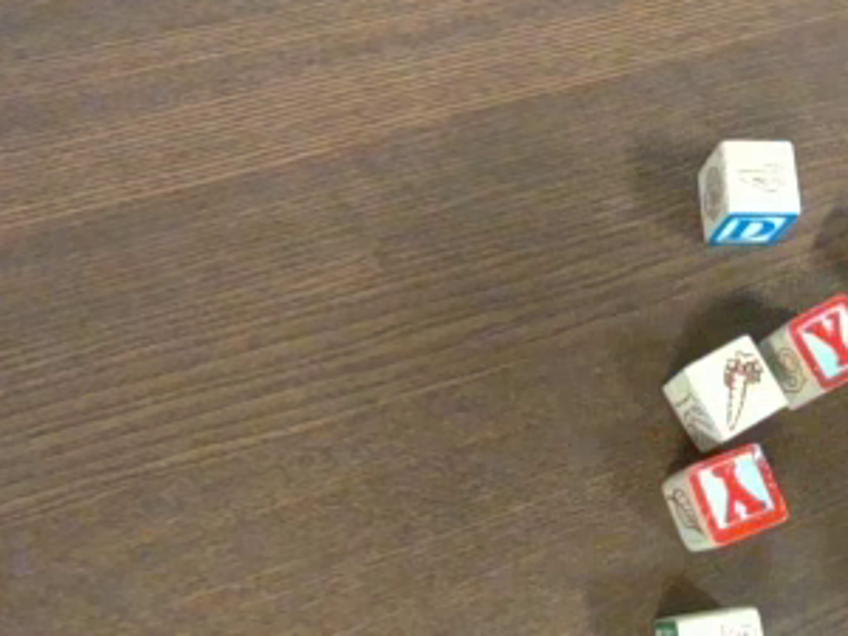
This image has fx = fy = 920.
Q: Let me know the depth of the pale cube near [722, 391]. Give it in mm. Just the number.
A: 338
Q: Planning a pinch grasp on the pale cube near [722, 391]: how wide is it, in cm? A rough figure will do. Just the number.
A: 4
